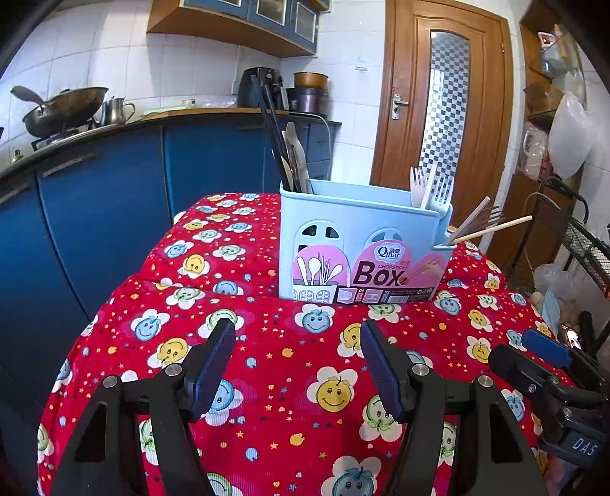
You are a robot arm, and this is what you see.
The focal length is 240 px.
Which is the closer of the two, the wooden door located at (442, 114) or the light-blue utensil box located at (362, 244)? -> the light-blue utensil box
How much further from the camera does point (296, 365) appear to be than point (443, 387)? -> 11.1 centimetres
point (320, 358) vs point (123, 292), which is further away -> point (123, 292)
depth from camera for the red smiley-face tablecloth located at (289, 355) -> 18.0 centimetres
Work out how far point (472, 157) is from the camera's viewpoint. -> 105.9 centimetres
